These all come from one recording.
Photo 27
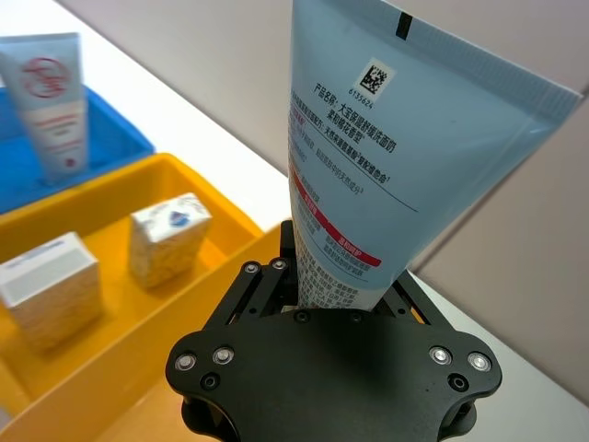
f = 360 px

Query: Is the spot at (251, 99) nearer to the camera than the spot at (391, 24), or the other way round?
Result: The spot at (391, 24).
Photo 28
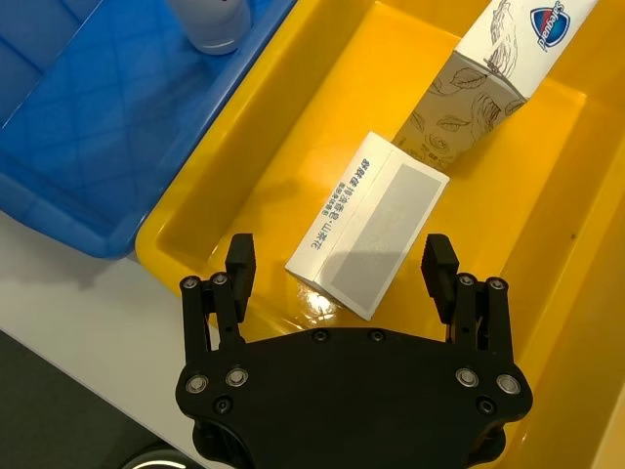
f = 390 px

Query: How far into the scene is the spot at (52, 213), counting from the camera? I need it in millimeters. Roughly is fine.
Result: 188 mm.
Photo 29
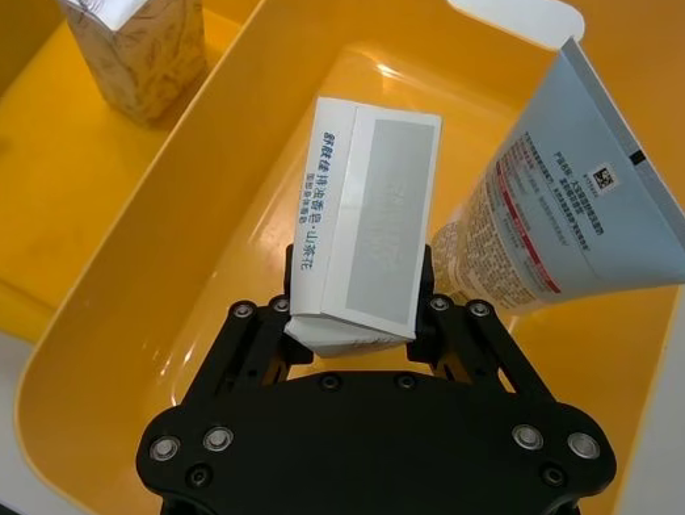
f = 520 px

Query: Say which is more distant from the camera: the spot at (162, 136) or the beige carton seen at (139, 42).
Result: The spot at (162, 136).
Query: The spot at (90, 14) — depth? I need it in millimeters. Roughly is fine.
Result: 218 mm.
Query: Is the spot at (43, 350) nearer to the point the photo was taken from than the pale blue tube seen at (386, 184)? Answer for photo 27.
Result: No.
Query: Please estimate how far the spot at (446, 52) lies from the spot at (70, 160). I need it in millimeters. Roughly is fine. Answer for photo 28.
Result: 270 mm.
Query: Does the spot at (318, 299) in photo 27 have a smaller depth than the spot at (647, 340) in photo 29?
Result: Yes.
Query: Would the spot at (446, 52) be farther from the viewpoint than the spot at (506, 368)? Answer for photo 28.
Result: Yes.
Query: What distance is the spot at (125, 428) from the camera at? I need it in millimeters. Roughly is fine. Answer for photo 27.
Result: 284 mm.
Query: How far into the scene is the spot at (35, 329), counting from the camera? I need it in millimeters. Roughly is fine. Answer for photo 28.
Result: 238 mm.
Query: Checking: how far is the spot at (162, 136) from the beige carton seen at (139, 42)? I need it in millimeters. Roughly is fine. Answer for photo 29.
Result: 79 mm.
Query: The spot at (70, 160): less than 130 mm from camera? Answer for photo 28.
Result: No.
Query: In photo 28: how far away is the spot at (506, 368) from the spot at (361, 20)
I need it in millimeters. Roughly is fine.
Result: 241 mm.
